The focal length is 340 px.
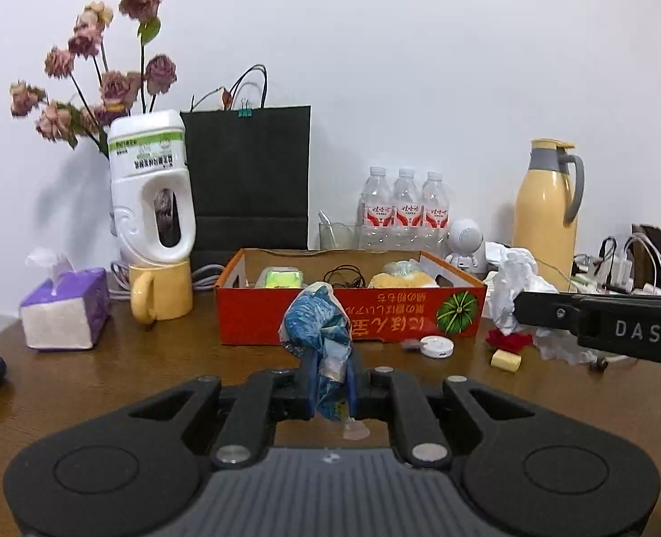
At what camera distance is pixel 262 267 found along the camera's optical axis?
57.7 centimetres

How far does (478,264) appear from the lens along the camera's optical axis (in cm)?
75.9

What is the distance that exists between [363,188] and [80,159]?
2.222ft

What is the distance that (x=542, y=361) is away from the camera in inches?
13.20

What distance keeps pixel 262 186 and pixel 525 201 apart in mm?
497

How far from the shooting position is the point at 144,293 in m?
0.373

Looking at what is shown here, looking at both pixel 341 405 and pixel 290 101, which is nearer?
pixel 341 405

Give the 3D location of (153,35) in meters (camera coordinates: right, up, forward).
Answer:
(-0.265, 0.351, 0.361)

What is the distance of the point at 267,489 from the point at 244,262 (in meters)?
0.539

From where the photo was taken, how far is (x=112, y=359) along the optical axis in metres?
0.310

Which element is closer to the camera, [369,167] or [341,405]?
[341,405]

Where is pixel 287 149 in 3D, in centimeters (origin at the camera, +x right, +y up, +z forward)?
(-7.5, 20.8, 55.9)

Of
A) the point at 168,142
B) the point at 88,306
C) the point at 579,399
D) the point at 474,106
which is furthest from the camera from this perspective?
the point at 474,106

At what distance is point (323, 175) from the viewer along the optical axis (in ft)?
2.252

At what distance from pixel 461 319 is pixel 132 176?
46.3cm

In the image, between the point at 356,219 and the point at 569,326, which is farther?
the point at 356,219

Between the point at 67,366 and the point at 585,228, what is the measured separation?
1.137m

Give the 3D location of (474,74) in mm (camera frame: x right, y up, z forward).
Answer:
(338, 460, 646)

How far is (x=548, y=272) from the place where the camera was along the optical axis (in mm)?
538

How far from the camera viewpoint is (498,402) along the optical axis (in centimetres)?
7.8

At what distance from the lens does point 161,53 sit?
0.571 meters

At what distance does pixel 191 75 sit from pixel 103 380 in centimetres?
63.0

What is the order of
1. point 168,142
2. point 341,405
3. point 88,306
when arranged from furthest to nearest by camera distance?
1. point 168,142
2. point 88,306
3. point 341,405
